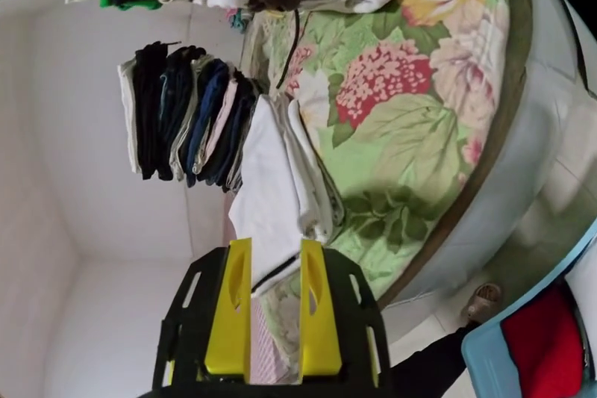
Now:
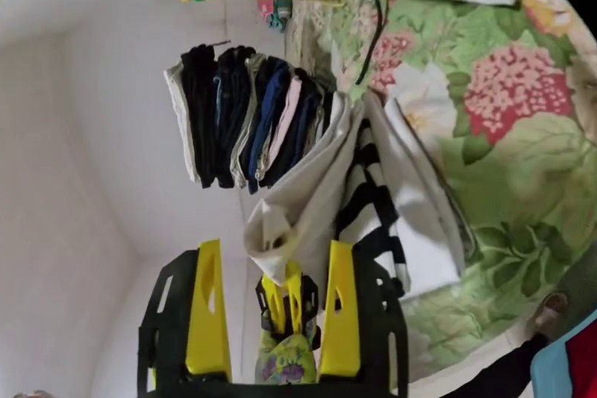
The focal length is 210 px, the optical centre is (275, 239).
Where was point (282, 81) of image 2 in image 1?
[220, 82]
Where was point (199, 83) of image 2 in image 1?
[147, 79]
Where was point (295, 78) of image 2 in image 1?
[232, 80]
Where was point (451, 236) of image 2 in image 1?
[323, 205]
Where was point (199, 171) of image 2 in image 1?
[141, 162]
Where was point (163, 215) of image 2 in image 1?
[108, 210]
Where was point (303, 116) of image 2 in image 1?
[237, 115]
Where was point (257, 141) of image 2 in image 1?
[195, 136]
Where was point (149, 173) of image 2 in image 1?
[96, 165]
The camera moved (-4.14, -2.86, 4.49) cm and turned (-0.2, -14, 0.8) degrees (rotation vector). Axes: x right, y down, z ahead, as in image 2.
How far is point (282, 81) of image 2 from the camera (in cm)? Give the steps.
Same point in image 1: (220, 82)
Lens distortion: too large to triangulate
Estimated depth ~ 32.7 cm
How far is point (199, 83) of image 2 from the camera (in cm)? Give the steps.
Same point in image 1: (147, 79)
Lens distortion: too large to triangulate
Estimated depth ~ 34.2 cm
